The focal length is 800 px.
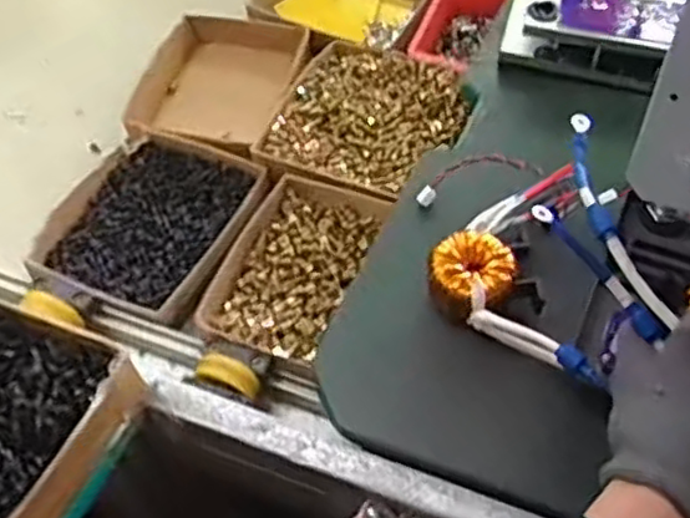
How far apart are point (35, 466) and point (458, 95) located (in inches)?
17.95

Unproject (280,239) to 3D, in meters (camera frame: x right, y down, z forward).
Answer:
(-0.051, -0.016, 0.684)

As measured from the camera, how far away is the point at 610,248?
465 mm

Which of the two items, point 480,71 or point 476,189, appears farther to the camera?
point 480,71

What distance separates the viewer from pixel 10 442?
1.730 feet

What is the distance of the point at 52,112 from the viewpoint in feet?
2.800

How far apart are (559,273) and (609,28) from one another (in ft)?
0.743

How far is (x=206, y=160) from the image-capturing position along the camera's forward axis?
0.748 m

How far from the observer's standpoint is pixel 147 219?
727 mm

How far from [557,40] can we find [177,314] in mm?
385

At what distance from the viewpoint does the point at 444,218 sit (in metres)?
0.614

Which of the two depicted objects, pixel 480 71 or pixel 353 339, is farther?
pixel 480 71

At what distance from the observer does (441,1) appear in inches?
32.94

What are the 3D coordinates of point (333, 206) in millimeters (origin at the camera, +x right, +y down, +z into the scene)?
(-8, -45, 689)

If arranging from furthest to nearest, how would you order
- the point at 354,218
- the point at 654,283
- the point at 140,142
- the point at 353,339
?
the point at 140,142 > the point at 354,218 > the point at 353,339 > the point at 654,283

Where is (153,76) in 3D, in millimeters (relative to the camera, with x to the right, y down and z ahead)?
(-187, -183, 837)

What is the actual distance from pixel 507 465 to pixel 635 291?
0.139 metres

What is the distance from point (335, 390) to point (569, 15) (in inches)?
14.39

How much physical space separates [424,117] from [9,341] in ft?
1.271

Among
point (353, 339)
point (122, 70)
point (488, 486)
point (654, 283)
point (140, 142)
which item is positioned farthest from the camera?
point (122, 70)

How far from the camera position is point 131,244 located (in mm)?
713

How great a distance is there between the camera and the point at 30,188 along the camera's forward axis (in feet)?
2.589
